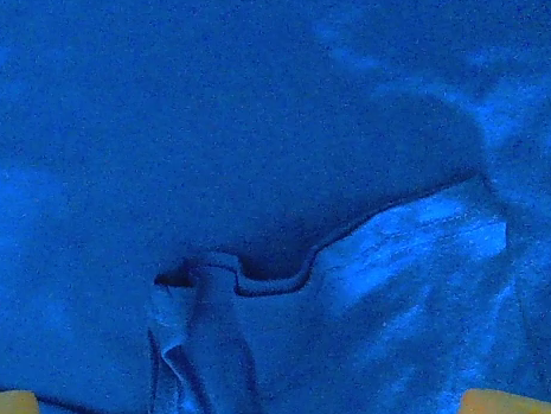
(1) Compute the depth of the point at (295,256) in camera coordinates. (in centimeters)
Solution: 19.5 cm from the camera.
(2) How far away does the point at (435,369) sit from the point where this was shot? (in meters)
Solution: The depth is 0.188 m.
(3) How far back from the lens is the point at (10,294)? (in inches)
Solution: The camera is 8.7 in from the point at (10,294).
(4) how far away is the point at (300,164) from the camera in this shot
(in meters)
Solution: Close to 0.192 m.
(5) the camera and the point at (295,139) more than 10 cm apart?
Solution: yes
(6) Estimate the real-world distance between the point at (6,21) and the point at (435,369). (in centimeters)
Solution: I'd say 24.3 cm.
